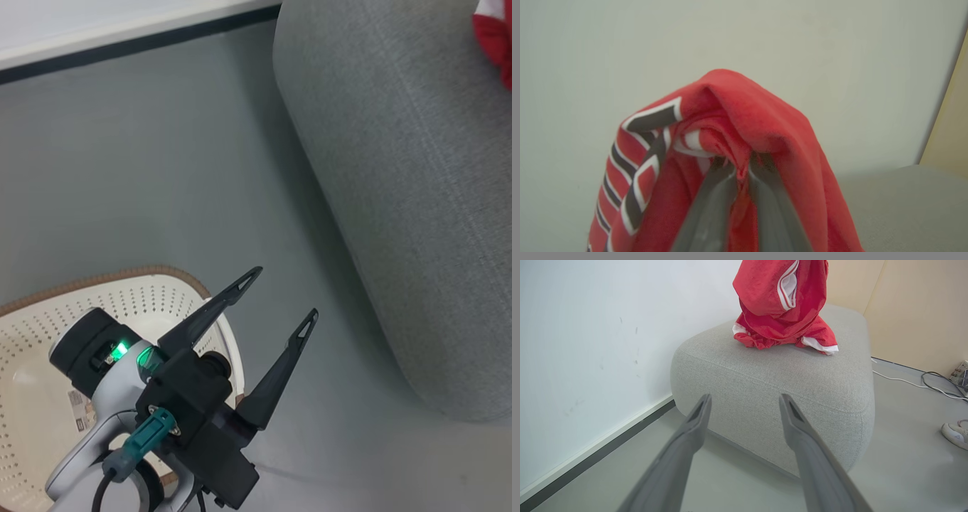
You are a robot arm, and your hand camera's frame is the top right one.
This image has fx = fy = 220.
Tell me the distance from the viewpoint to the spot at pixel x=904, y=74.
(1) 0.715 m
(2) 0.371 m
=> 1
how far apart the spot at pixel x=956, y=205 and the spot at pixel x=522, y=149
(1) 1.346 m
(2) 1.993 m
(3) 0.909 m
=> 3
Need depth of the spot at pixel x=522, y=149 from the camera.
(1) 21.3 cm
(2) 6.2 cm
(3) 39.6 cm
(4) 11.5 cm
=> 3
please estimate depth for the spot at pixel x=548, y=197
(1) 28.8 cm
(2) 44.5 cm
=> 2
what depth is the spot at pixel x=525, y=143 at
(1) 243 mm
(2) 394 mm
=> 2
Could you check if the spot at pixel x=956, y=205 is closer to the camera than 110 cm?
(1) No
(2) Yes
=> 2
